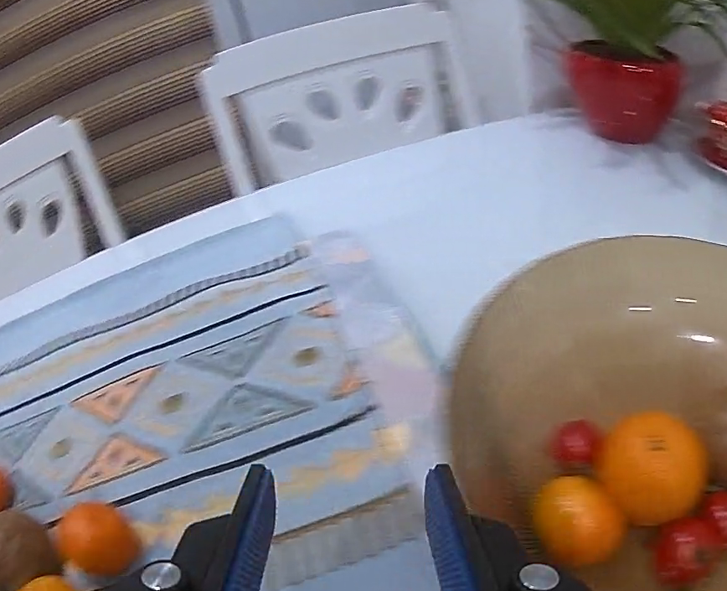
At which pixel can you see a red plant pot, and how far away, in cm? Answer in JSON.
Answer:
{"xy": [624, 88], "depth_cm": 50.8}

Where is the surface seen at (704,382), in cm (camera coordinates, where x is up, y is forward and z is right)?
(-4.9, 27.1, 21.6)

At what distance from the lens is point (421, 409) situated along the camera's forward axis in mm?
300

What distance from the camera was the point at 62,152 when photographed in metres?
0.650

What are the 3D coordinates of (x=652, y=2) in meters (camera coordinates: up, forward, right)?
(0.336, 0.444, 0.322)

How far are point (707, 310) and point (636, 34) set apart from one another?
0.381 metres

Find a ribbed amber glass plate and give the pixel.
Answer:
(639,285)

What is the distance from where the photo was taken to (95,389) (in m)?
0.363

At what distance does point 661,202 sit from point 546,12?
12.90 inches

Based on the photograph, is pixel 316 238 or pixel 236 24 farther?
pixel 236 24

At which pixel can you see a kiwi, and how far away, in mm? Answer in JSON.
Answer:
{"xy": [12, 553], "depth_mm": 213}

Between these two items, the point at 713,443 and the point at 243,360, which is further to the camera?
the point at 243,360

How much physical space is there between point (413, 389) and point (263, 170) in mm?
477

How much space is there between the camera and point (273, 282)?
1.379ft

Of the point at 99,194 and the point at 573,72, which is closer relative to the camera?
the point at 573,72

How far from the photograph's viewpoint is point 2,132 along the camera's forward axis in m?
1.429

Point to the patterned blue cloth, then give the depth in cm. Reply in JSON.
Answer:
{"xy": [145, 386], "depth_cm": 35.5}

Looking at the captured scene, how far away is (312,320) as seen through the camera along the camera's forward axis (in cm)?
37.3

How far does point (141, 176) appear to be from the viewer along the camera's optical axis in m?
1.705

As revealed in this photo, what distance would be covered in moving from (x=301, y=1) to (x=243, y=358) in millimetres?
937

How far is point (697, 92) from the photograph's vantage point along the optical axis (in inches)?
21.99
